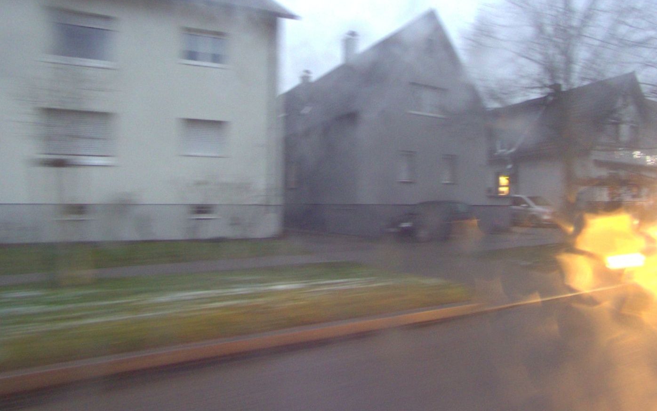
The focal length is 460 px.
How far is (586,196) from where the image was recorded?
1031 inches

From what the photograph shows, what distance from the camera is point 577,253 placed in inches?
448

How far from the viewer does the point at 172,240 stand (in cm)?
1292

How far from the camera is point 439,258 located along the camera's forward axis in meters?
11.2

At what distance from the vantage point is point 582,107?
13.3m

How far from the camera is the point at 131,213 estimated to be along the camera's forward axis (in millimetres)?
13718

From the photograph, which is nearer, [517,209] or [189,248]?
[189,248]

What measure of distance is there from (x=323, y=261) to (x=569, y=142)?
854 cm

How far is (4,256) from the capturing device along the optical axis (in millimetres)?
9877

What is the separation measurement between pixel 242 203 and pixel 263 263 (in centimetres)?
559

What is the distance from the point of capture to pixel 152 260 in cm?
1031

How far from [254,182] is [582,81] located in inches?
383

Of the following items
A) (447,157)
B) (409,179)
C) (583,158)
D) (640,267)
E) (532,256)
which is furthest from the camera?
(583,158)

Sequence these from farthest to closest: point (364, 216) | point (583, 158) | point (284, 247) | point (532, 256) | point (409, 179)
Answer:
point (583, 158)
point (409, 179)
point (364, 216)
point (284, 247)
point (532, 256)

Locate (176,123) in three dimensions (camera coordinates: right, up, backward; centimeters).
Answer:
(-471, 245, -1420)

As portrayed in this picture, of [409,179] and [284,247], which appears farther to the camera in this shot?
[409,179]

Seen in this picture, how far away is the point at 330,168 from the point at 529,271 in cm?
1113

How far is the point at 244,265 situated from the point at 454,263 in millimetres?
4648

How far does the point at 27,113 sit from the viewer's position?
12.6 meters

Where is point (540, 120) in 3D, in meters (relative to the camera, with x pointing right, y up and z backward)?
(6.22, 2.38, -13.64)

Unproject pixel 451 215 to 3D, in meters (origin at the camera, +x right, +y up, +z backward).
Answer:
(4.41, -0.34, -16.79)

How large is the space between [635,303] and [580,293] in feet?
3.07
